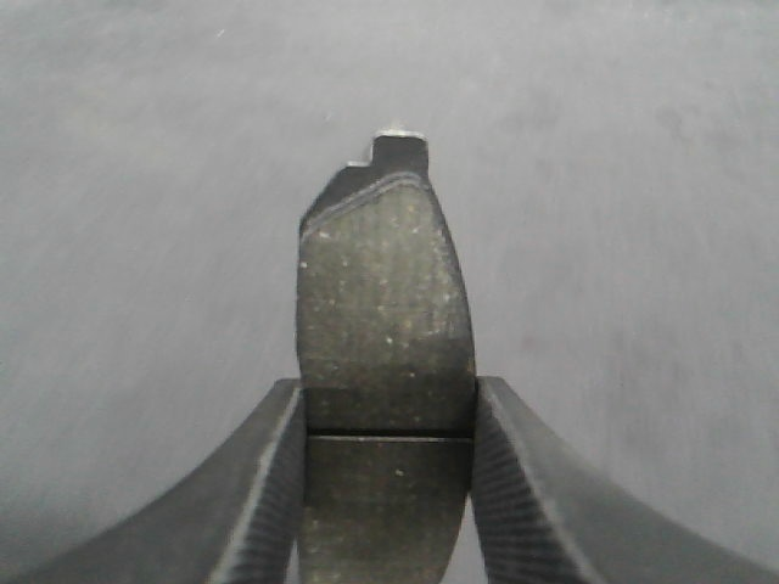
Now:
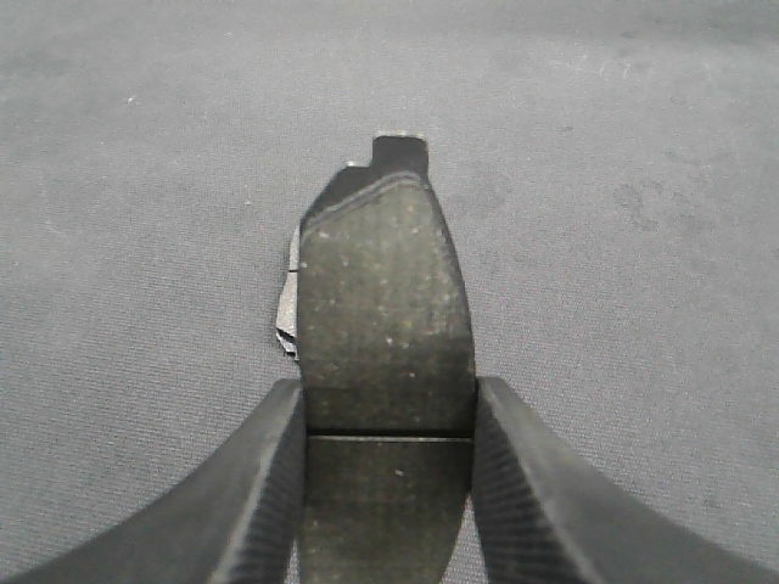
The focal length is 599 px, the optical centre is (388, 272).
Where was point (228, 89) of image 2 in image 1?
[305, 27]
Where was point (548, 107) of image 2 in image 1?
[597, 45]
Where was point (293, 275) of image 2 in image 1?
hidden
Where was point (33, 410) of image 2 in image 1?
[156, 269]
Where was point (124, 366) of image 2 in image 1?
[231, 239]
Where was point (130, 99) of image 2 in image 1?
[218, 33]
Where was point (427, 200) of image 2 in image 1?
moved
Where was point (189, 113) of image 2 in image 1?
[271, 46]
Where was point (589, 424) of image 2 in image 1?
[634, 289]
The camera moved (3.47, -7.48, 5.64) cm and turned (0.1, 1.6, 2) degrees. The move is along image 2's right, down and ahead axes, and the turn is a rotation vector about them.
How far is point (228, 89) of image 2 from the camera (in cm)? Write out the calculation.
Match in image 1: (305, 27)
Lens distortion: small
Corrected for the turn = (305, 27) rotated by (-0.1, -1.6, -2) degrees = (279, 30)
Parallax in y = 30 - 89 = -59 px
Pixels from centre = 30 - 272 = -242 px
Depth = (focal length * move down - pixels from centre * move ahead) / parallax = (599 * (-7.48) - (-242) * 5.64) / (-59) = (-4480.52 - (-1364.88)) / (-59) = -3115.64 / (-59) = 52.8 cm
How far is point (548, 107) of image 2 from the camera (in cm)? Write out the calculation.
Match in image 1: (597, 45)
Lens distortion: small
Corrected for the turn = (597, 45) rotated by (-0.1, -1.6, -2) degrees = (570, 41)
Parallax in y = 41 - 107 = -66 px
Pixels from centre = 41 - 272 = -231 px
Depth = (focal length * move down - pixels from centre * move ahead) / parallax = (599 * (-7.48) - (-231) * 5.64) / (-66) = (-4480.52 - (-1302.84)) / (-66) = -3177.68 / (-66) = 48.1 cm
